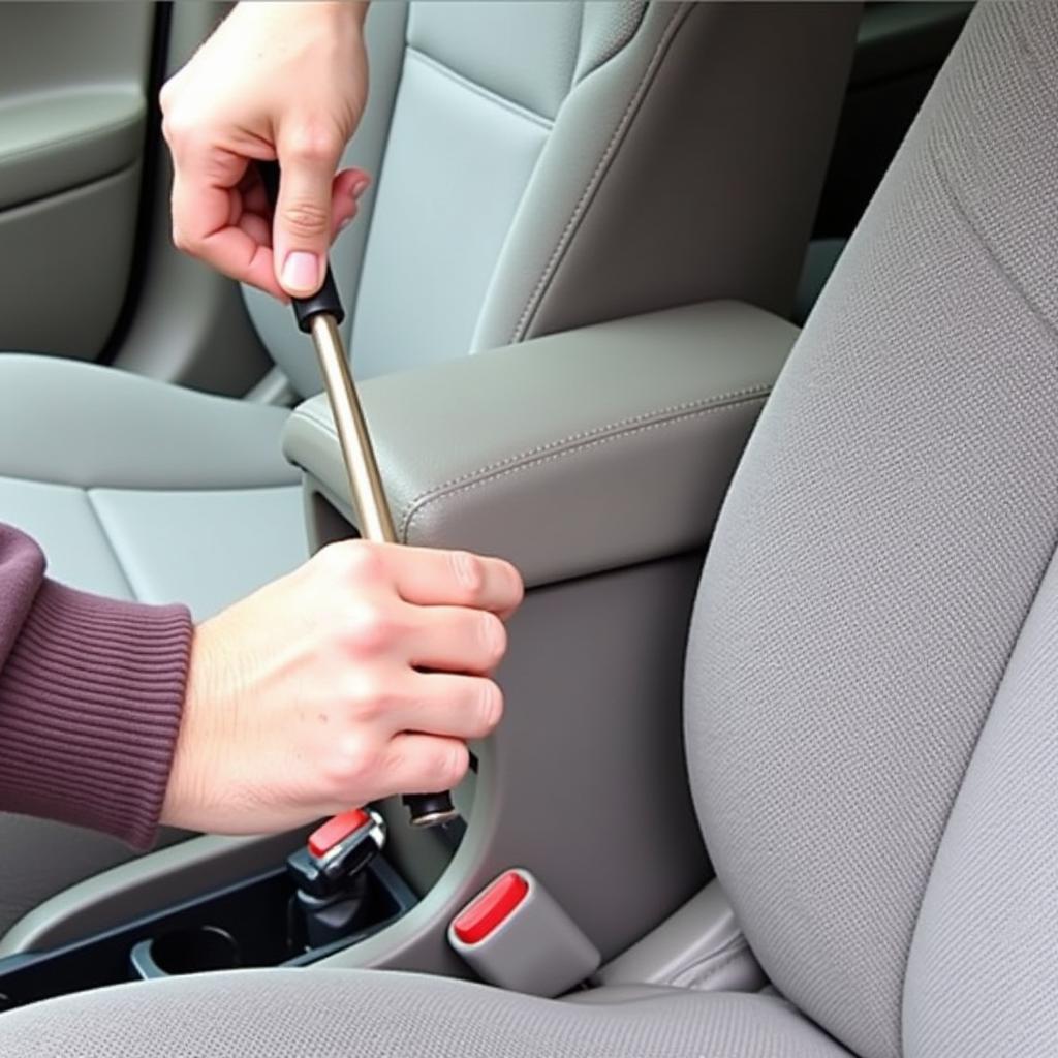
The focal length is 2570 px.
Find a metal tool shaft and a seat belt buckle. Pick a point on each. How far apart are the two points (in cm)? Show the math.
Metal tool shaft: at (364, 494), depth ≈ 84.8 cm
Seat belt buckle: at (523, 937), depth ≈ 102.5 cm
Offset in the image plane ≈ 18.2 cm
Depth offset = 102.5 - 84.8 = 17.7 cm
Distance = √(offset in the image plane² + depth offset²) = √(18.2² + 17.7²) = 25.4 cm
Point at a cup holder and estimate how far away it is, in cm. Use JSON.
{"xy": [185, 953], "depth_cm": 109.0}
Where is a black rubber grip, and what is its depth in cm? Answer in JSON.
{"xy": [327, 289], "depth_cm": 85.9}
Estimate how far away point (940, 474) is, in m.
0.834
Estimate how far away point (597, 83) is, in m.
1.057
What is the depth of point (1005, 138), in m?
0.816
